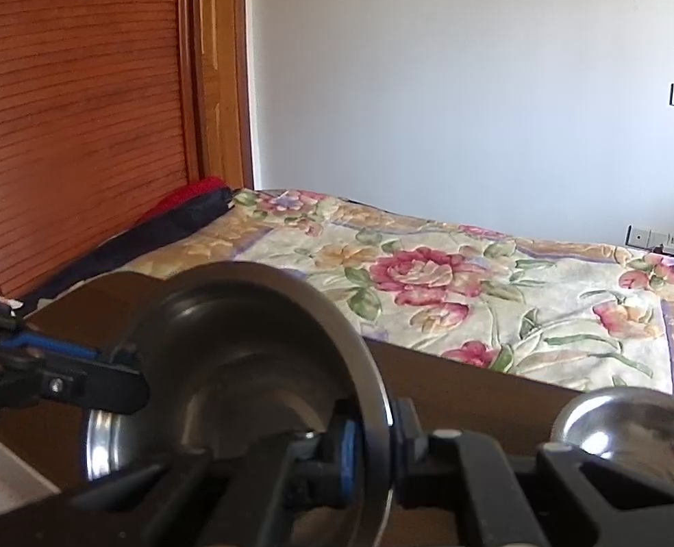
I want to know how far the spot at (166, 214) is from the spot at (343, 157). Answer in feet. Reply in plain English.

roughly 3.8 feet

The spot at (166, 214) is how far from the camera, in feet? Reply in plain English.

Approximately 4.1 feet.

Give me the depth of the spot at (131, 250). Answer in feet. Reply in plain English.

It's roughly 3.6 feet from the lens.

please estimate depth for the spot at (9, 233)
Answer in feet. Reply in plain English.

I'd say 3.0 feet.

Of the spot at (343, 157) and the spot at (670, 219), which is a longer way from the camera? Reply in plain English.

The spot at (343, 157), it's more distant.

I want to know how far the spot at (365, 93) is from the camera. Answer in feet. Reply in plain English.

Close to 6.8 feet.

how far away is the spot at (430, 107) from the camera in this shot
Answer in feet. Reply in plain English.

I'd say 6.5 feet.

